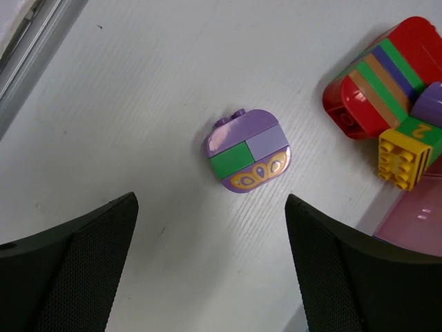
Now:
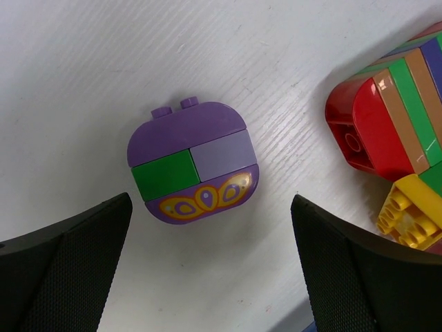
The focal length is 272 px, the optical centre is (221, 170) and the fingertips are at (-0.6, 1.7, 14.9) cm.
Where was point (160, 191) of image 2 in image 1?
[229, 171]
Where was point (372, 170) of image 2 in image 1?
[364, 134]
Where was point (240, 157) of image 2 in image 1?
[277, 141]
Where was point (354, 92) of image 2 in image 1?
[339, 86]
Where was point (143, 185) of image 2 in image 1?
[217, 168]
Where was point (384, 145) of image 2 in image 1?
[367, 115]
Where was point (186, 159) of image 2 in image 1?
[244, 147]
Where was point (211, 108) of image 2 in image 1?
[255, 113]
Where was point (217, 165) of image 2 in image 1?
[264, 149]
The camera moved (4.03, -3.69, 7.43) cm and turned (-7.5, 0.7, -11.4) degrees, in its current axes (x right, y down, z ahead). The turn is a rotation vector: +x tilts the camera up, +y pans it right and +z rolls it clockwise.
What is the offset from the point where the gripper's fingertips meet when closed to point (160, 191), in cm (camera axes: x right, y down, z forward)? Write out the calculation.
In image 1: (229, 171)
Lens distortion: small
Corrected for the turn = (229, 171) rotated by (7.5, -0.7, 11.4) degrees = (229, 137)
Disparity in x = 229 - 160 = 69 px
Pixels from centre = 229 - 221 = 8 px
Depth = (focal length * move right - pixels from centre * move ahead) / disparity = (272 * 4.03 - 8 * 7.43) / 69 = (1096.16 - 59.44) / 69 = 1036.72 / 69 = 15.0 cm
Right of the camera = (x - centre x) * depth / focal length = (160 - 221) * 15.0 / 272 = -3.4 cm
Down from the camera = (y - centre y) * depth / focal length = (191 - 170) * 15.0 / 272 = 1.2 cm
From the fingertips = (right, down, depth) - fingertips = (-3.4, 1.2, 15.0) - (-0.6, 1.7, 14.9) = (-2.8, -0.5, 0.1) cm
Would the fingertips close on that exact spot? maybe
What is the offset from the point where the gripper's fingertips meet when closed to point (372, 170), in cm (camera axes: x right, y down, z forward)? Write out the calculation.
In image 1: (364, 134)
Lens distortion: small
Corrected for the turn = (364, 134) rotated by (7.5, -0.7, 11.4) degrees = (370, 127)
Disparity in y = 127 - 170 = -43 px
Pixels from centre = 127 - 170 = -43 px
Depth = (focal length * move down - pixels from centre * move ahead) / disparity = (272 * (-3.69) - (-43) * 7.43) / (-43) = (-1003.68 - (-319.49)) / (-43) = -684.19 / (-43) = 15.9 cm
Right of the camera = (x - centre x) * depth / focal length = (372 - 221) * 15.9 / 272 = 8.8 cm
Down from the camera = (y - centre y) * depth / focal length = (170 - 170) * 15.9 / 272 = 0.0 cm
From the fingertips = (right, down, depth) - fingertips = (8.8, 0.0, 15.9) - (-0.6, 1.7, 14.9) = (9.4, -1.7, 1.0) cm
Would the fingertips close on that exact spot? no
